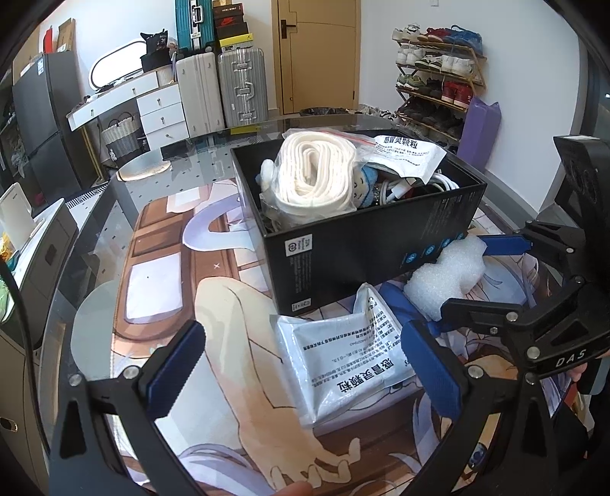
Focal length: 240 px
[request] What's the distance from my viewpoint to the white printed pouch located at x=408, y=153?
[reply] 0.169 meters
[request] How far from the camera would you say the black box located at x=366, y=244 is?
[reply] 0.126 meters
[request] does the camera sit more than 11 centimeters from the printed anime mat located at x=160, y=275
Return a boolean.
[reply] True
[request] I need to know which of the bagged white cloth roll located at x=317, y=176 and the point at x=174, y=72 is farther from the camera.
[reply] The point at x=174, y=72
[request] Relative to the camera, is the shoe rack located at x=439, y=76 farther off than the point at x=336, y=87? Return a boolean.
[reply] False
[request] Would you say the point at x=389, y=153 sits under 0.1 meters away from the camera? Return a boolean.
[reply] False
